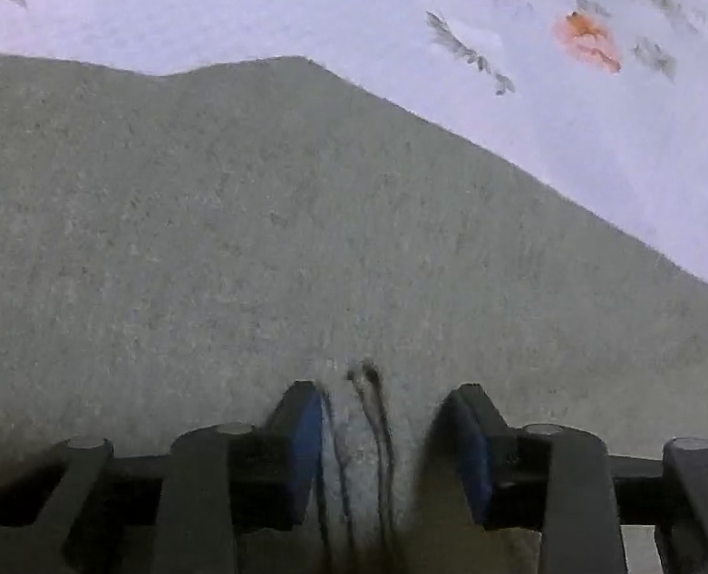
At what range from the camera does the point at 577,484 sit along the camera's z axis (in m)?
0.088

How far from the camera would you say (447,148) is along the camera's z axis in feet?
0.691

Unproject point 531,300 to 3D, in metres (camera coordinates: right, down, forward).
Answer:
(0.050, 0.004, 0.190)

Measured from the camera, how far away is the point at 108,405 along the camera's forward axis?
130 millimetres

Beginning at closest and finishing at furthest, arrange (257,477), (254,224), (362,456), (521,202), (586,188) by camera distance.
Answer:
1. (257,477)
2. (362,456)
3. (254,224)
4. (521,202)
5. (586,188)

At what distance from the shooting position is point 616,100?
359 mm

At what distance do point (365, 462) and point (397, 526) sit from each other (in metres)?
0.016

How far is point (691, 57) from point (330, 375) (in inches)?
17.93

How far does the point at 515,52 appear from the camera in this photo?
1.121 feet

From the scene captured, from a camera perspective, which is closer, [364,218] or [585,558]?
[585,558]

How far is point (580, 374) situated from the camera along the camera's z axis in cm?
18.2

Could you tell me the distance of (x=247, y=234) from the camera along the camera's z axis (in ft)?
0.541

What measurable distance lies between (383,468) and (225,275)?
0.057 meters

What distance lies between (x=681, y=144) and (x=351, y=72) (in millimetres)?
220

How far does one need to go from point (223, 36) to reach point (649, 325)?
0.183 metres

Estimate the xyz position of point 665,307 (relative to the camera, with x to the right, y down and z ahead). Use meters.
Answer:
(0.105, 0.008, 0.213)

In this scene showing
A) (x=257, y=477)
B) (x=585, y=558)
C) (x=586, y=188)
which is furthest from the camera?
(x=586, y=188)

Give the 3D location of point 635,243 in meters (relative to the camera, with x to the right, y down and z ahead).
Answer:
(0.099, -0.014, 0.225)

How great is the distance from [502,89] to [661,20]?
0.922 feet

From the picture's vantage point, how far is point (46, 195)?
15.0 centimetres

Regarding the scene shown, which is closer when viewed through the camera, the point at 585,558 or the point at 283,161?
the point at 585,558

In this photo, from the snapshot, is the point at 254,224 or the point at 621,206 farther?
the point at 621,206

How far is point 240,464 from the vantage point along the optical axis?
0.336ft
